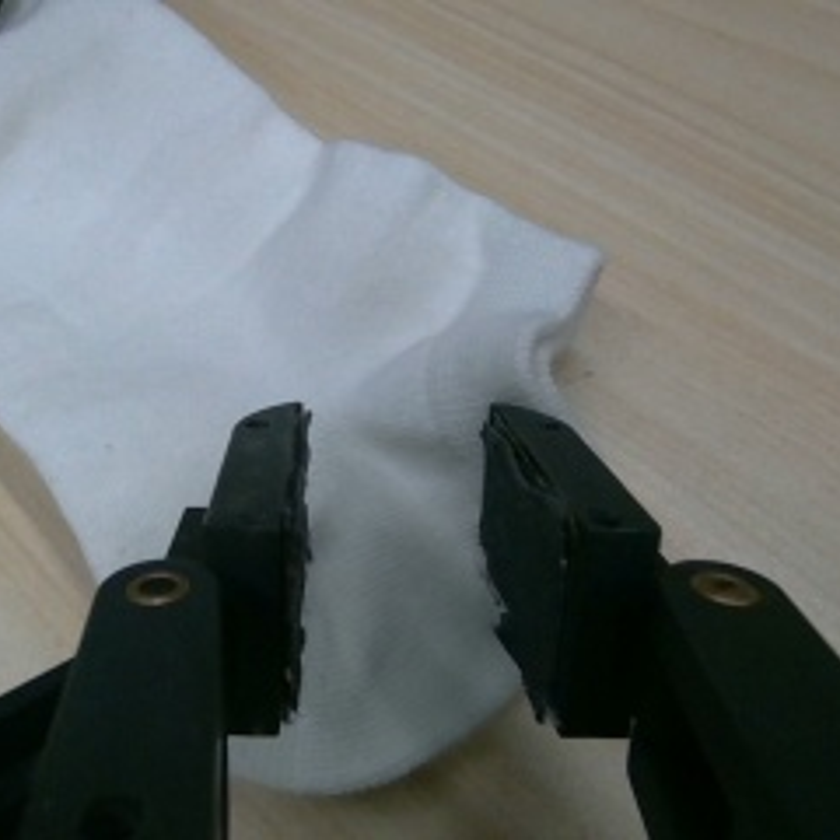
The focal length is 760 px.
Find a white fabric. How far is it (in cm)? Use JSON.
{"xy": [166, 267], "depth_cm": 12.7}
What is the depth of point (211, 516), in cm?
7.1
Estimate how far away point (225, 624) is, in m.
0.070
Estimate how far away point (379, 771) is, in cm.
8.6
